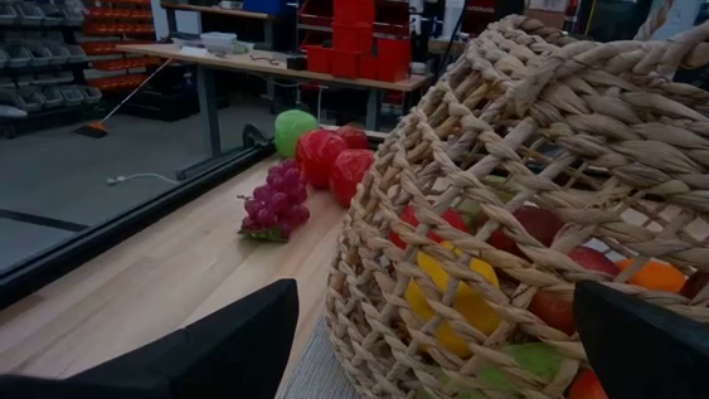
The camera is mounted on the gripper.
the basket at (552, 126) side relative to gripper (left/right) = Right.
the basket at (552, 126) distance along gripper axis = 1.9 in.
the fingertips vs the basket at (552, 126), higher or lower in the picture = Lower.
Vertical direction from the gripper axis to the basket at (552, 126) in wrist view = Up.
